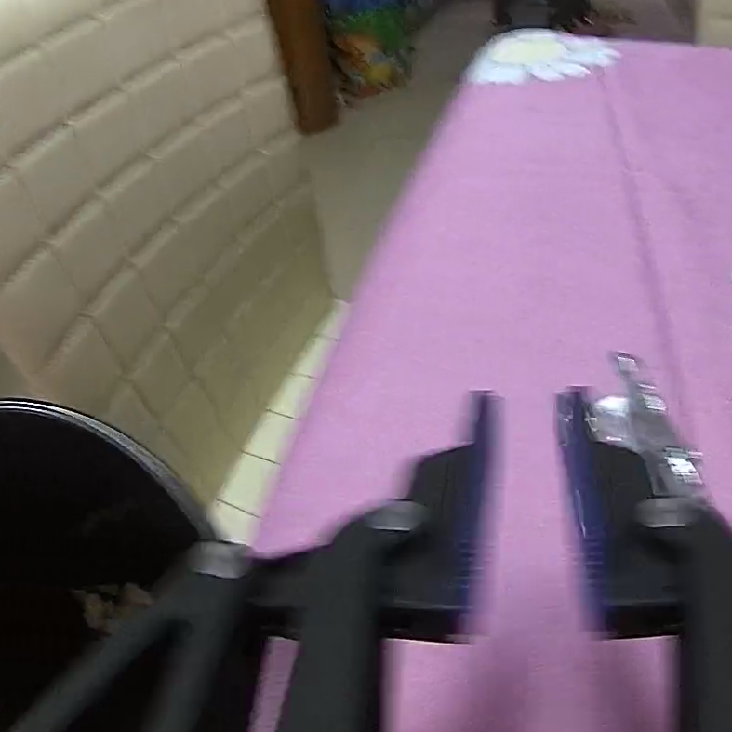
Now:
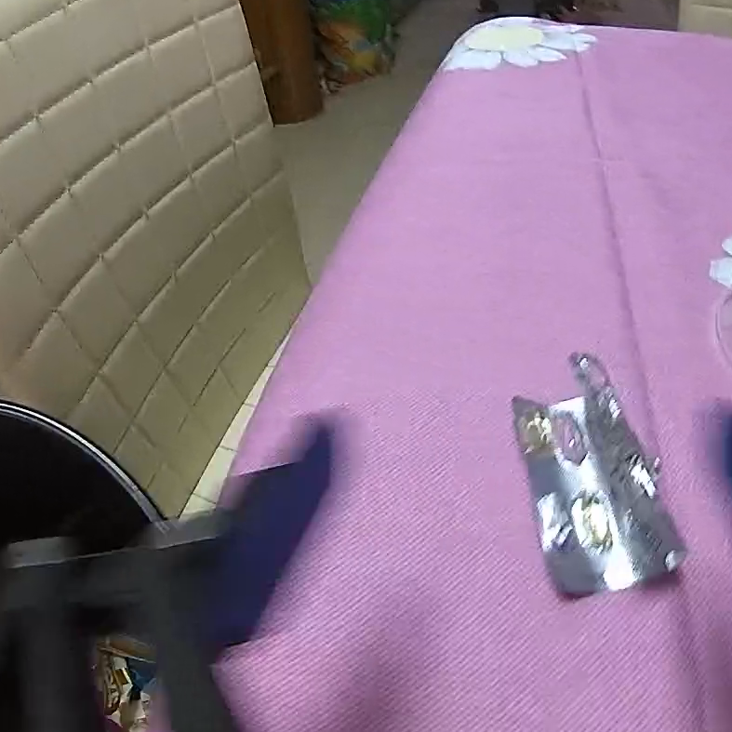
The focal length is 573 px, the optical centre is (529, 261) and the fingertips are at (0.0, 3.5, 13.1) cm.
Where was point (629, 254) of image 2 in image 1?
[659, 260]
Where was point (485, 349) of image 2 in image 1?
[515, 358]
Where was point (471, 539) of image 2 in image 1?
[517, 528]
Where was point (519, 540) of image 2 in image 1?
[562, 529]
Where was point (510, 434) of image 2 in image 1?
[549, 435]
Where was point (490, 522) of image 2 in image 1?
[534, 513]
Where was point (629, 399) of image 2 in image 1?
[664, 397]
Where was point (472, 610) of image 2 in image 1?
[524, 592]
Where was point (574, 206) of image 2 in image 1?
[602, 217]
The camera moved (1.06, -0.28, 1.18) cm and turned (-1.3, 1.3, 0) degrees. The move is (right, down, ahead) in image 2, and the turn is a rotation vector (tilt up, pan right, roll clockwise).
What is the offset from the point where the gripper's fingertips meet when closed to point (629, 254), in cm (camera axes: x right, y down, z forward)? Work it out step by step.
Match in image 1: (659, 260)
Lens distortion: too large to triangulate
Depth by eye ≈ 27.5 cm
Right of the camera = (x − centre x) × depth ÷ focal length = (629 − 529) × 27.5 ÷ 573 = 4.8 cm
Down from the camera = (y − centre y) × depth ÷ focal length = (254 − 261) × 27.5 ÷ 573 = -0.3 cm
From the fingertips = (right, down, depth) − fingertips = (4.8, -0.3, 27.5) − (0.0, 3.5, 13.1) = (4.8, -3.8, 14.4) cm
Between the fingers? no
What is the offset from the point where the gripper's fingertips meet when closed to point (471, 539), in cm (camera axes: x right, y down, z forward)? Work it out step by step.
Match in image 1: (517, 528)
Lens distortion: too large to triangulate
Depth by eye ≈ 16.5 cm
Right of the camera ≈ -1.8 cm
Down from the camera ≈ 8.7 cm
From the fingertips = (right, down, depth) − fingertips = (-1.8, 8.7, 16.5) − (0.0, 3.5, 13.1) = (-1.8, 5.2, 3.4) cm
Between the fingers? no
